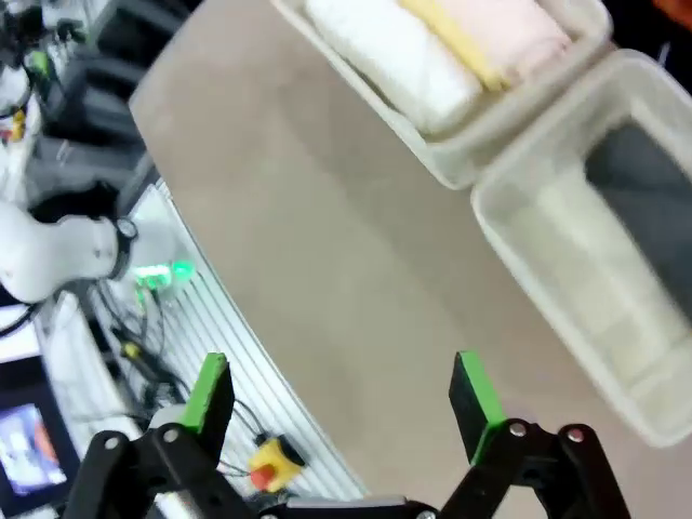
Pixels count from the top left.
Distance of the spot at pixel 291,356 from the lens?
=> 501 mm
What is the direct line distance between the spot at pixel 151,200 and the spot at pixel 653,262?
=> 900 mm
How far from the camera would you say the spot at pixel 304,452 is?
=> 667 mm
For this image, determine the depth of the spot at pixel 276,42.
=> 508 mm
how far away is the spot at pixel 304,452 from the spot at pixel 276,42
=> 692 mm
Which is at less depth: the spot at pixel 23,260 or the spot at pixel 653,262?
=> the spot at pixel 653,262
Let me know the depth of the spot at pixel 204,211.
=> 560 mm
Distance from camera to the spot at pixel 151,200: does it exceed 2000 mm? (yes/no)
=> no
